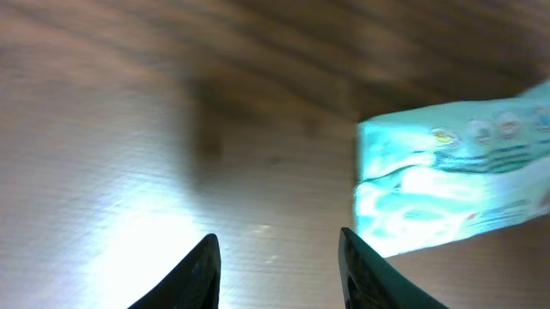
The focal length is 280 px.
The depth of point (x=362, y=283) is 0.065 meters.
distance from point (x=68, y=47) to point (x=50, y=92) is roughly 0.020 meters
For point (x=50, y=92) versus point (x=385, y=77), closer to the camera is point (x=50, y=92).
Measured from the camera, point (x=68, y=47) is 0.111 meters away.
The distance between the camera and point (x=138, y=247) comes out to 0.130 meters.
Measured from the camera, point (x=190, y=127) is 0.125 meters away.
